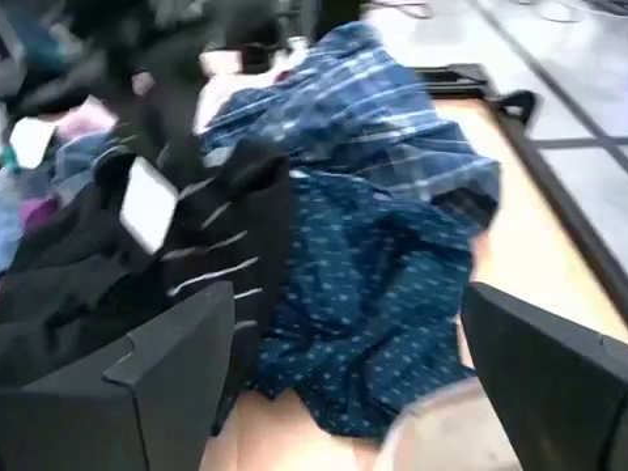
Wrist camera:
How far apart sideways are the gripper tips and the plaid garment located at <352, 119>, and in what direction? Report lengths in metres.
0.031 metres right
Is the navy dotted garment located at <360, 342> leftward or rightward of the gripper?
right
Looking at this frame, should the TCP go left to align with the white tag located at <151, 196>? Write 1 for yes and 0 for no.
1
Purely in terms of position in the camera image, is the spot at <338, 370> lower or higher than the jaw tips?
lower
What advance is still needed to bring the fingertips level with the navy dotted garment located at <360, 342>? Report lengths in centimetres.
19.7 centimetres
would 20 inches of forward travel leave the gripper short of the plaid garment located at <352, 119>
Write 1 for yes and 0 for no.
0
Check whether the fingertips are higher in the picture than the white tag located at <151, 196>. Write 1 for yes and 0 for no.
0
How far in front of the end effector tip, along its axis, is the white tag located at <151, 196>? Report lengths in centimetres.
17.9 centimetres
